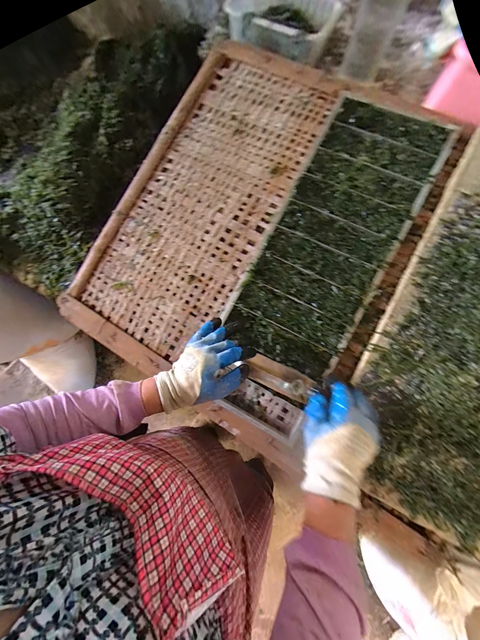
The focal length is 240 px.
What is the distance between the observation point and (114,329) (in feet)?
1.854

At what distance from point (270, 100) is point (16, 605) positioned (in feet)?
2.767

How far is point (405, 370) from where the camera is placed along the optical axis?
1.438ft

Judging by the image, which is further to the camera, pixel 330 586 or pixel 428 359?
pixel 428 359

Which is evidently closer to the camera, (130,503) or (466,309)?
(130,503)

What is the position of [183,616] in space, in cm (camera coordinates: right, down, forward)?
(-4.0, 20.8, 16.8)

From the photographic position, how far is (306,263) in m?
0.495

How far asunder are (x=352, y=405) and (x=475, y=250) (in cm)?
37.9

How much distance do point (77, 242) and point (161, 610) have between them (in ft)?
2.643

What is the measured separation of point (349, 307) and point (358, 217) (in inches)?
7.50

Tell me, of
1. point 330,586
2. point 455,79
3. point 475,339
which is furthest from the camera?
point 455,79

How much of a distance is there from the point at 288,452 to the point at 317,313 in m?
0.284

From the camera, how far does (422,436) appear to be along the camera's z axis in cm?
43.2

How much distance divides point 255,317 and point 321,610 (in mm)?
398

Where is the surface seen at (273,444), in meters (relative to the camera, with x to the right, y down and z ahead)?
(0.068, 0.255, 0.490)

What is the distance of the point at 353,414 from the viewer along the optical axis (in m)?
0.326

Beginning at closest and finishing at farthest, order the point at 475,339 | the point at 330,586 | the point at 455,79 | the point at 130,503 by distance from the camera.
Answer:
1. the point at 130,503
2. the point at 330,586
3. the point at 475,339
4. the point at 455,79

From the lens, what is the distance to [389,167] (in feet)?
1.624

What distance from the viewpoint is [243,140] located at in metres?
0.569

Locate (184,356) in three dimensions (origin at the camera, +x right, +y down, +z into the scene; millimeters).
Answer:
(-92, 59, 392)

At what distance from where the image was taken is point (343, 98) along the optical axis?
1.666 ft

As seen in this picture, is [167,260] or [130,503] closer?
[130,503]

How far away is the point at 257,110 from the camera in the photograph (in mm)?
572
